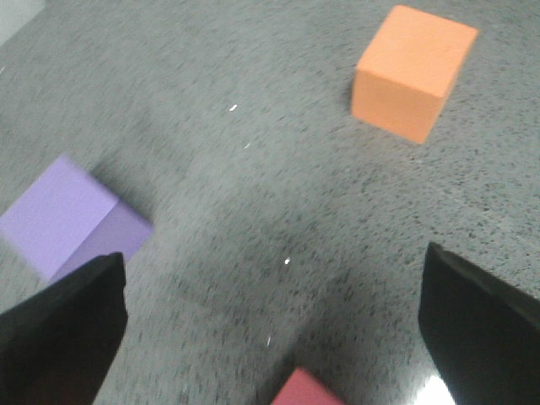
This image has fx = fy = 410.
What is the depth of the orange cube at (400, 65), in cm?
26.6
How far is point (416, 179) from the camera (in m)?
0.31
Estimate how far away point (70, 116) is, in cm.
38.2
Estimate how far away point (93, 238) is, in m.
0.27
